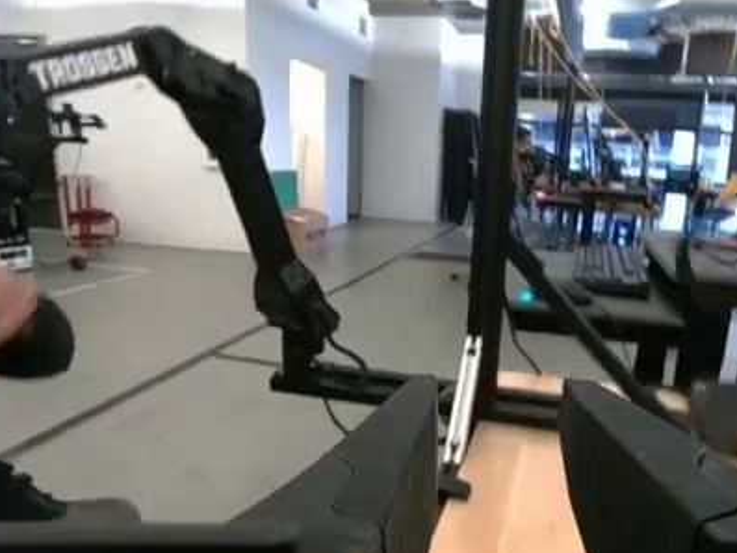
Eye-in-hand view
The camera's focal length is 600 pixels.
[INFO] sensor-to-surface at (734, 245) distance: 1.11 metres
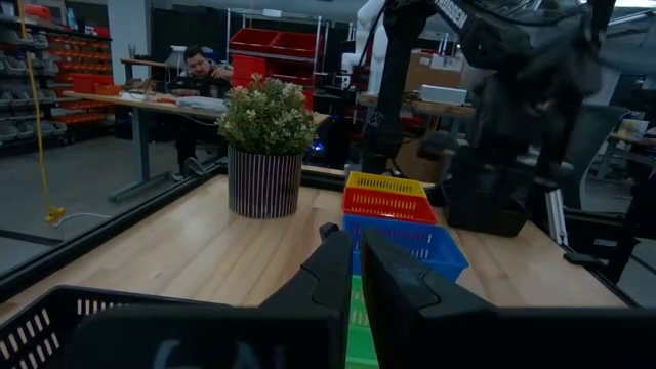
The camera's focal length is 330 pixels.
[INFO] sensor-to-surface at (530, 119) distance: 0.40 metres
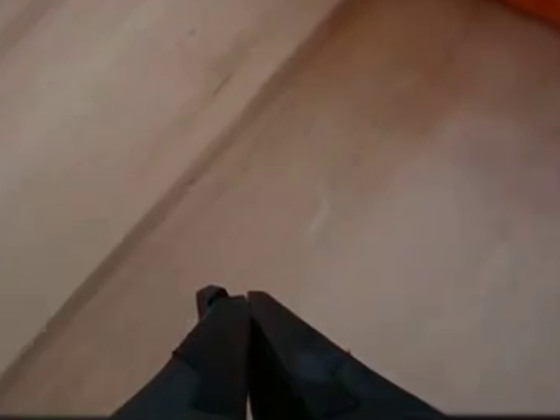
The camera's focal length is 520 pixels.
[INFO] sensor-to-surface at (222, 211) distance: 0.14 metres
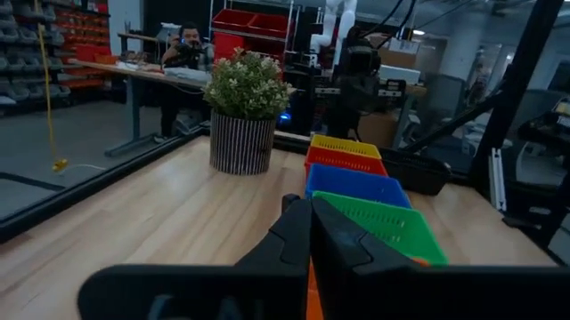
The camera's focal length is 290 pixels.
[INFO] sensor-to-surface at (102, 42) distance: 4.27 metres
